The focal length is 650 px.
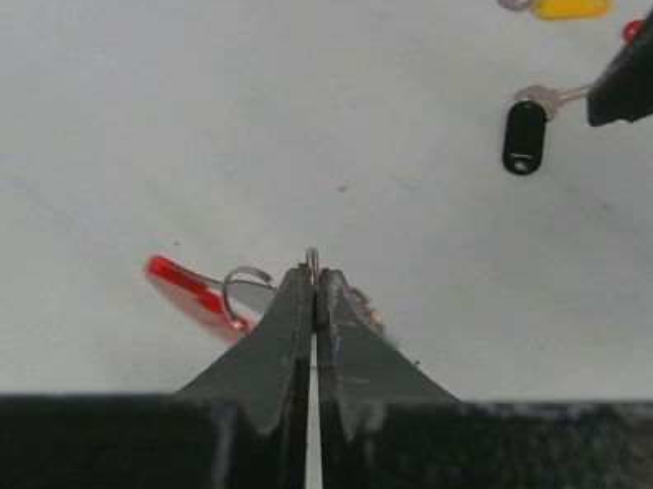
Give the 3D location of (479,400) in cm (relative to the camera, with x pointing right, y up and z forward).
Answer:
(7.4, -7.5, 31.5)

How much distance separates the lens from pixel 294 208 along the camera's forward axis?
37.0 cm

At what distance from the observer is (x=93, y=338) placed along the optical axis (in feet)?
1.153

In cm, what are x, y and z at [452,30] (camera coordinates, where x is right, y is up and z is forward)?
(8.2, 13.9, 41.0)

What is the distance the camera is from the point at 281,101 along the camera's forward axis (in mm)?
401

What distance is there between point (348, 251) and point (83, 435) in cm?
32.4

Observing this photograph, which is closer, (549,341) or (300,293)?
(300,293)

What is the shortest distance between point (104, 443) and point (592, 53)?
0.419 m

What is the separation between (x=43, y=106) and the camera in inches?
16.53

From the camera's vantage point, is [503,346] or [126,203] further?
[126,203]

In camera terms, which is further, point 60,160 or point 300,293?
point 60,160

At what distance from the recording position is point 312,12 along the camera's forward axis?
16.87 inches

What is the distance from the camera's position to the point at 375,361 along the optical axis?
93 millimetres

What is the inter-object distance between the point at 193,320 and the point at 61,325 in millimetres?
75

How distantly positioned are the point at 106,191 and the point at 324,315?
12.08 inches

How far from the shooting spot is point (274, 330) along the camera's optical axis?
0.347 feet

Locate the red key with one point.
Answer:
(634, 30)

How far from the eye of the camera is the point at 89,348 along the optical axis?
349 millimetres
